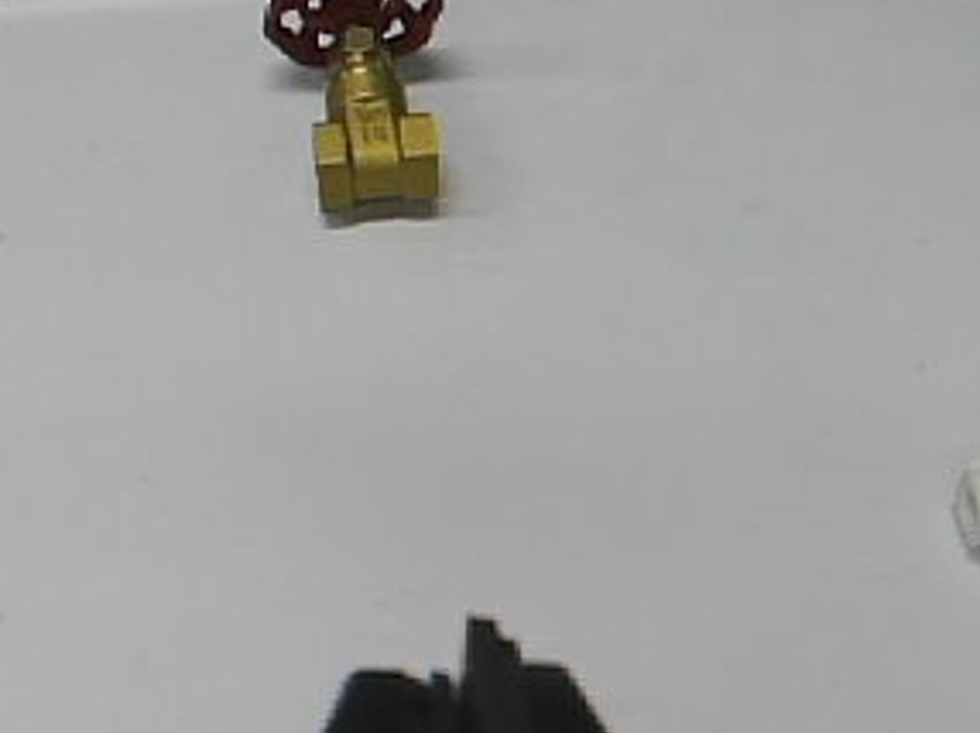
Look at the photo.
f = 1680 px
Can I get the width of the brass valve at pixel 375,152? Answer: 2.8 centimetres
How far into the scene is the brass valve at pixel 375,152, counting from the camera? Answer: 45.8 centimetres
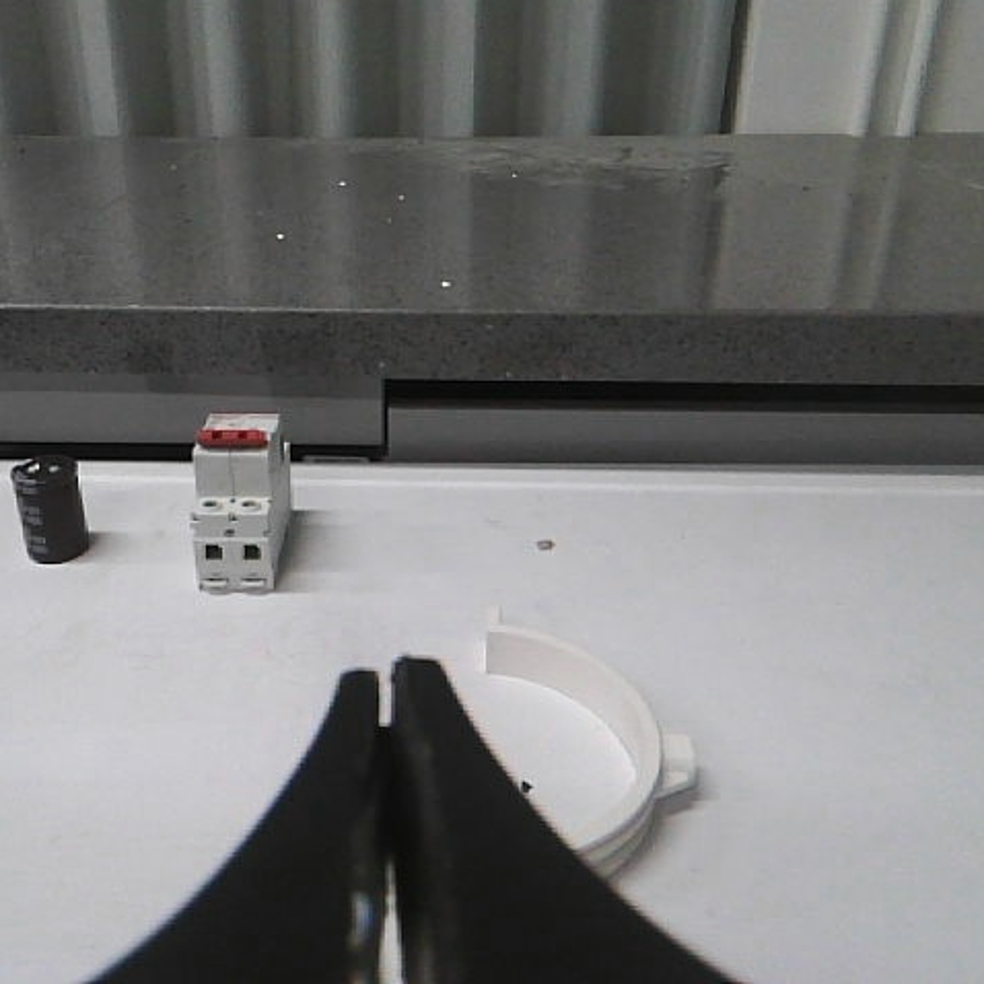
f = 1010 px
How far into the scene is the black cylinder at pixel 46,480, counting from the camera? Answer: 47.8 centimetres
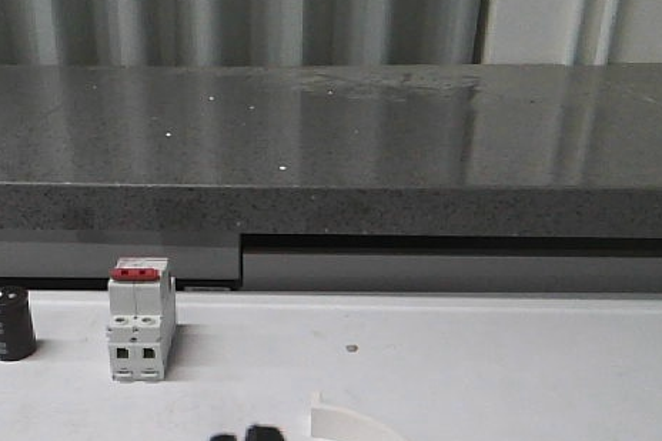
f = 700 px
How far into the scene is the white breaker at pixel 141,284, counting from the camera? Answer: 46.1 centimetres
